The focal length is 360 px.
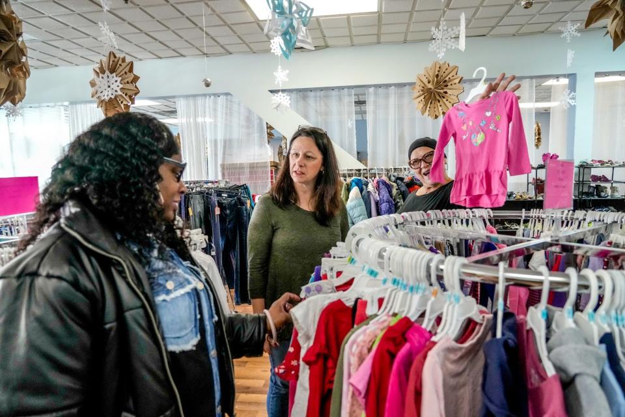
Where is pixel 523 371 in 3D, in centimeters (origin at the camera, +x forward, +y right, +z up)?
(72, 42, -32)

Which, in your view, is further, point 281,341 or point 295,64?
point 295,64

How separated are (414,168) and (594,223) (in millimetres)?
1119

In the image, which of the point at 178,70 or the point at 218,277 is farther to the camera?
the point at 178,70

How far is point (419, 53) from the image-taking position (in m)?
5.44

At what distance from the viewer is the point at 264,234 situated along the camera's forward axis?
173 centimetres

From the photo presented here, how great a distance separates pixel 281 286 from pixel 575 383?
127 cm

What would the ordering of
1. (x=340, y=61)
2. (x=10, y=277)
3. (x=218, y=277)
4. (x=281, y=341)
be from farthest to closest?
(x=340, y=61)
(x=218, y=277)
(x=281, y=341)
(x=10, y=277)

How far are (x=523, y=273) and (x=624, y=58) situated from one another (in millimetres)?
6214

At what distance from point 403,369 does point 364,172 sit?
4.76 meters

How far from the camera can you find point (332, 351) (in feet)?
3.22

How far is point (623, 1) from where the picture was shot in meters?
1.87

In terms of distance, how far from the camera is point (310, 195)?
184 cm

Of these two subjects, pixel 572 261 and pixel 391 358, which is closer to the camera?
pixel 391 358

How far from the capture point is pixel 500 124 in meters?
2.30

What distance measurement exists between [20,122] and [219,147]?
3.87m

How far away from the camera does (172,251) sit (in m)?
1.03

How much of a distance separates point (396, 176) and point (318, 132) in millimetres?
3198

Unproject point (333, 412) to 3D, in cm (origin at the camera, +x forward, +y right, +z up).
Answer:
(89, 5, -50)

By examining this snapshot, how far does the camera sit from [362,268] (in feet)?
3.81

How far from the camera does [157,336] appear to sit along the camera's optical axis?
806 millimetres

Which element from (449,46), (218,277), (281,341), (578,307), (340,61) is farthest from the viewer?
(340,61)

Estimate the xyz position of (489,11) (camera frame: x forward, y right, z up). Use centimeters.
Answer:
(443, 217, 241)
